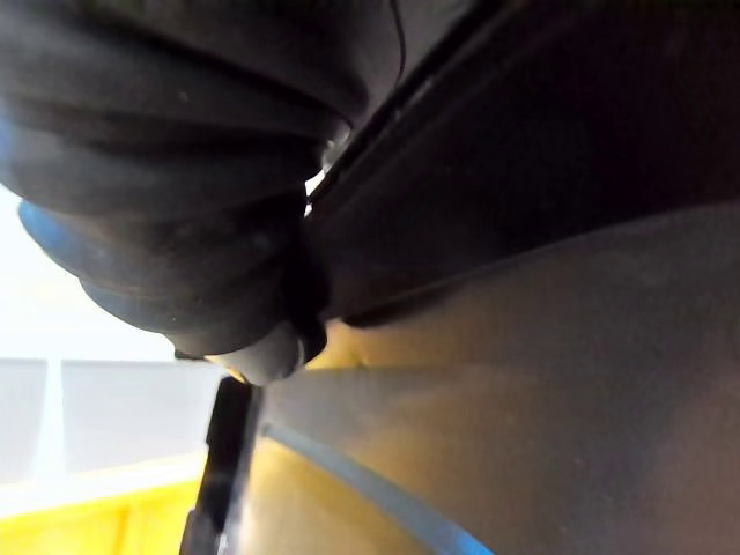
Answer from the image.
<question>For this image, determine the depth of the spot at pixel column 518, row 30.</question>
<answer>5.7cm.</answer>
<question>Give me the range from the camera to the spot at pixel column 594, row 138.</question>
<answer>6.6cm.</answer>
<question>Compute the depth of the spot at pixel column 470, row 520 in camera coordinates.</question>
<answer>8.8cm.</answer>
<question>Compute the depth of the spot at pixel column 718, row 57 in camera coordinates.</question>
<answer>4.4cm.</answer>
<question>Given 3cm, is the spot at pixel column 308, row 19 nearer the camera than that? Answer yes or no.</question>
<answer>No.</answer>
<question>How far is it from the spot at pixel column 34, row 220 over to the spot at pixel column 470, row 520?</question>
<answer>11.6cm.</answer>
